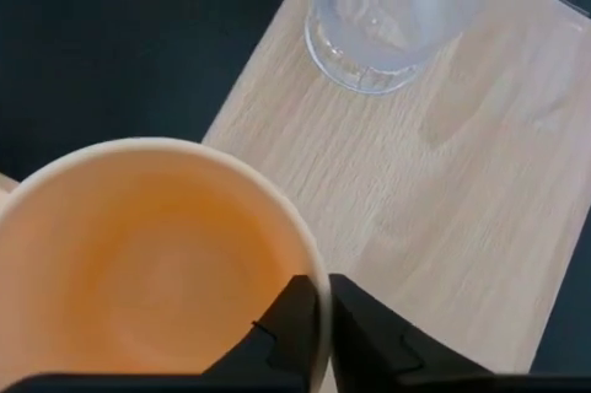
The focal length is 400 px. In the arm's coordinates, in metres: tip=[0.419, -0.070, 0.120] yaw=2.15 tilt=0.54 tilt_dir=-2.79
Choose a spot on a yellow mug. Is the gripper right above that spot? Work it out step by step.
Yellow mug: at (136, 252)
Spot straight below the gripper: (276, 291)
Error right in the image: about -0.052 m
Error up in the image: about 0.011 m
Image right, in the arm's axes = (cos(yaw), sin(yaw)) = (cos(2.15), sin(2.15)) = (-0.547, 0.837)
Image up, in the arm's axes = (-sin(yaw), cos(yaw)) = (-0.837, -0.547)
Move = error right * image right + error up * image up = -0.052 * (-0.547, 0.837) + 0.011 * (-0.837, -0.547) = (0.019, -0.050) m
Target = tip + move = (0.419, -0.070) + (0.019, -0.050) = (0.438, -0.120) m
Length of the move = sqrt(0.019^2 + (-0.050)^2) = 0.053 m
Lined up (within 0.02 m)? 0.053 >= 0.02, so no
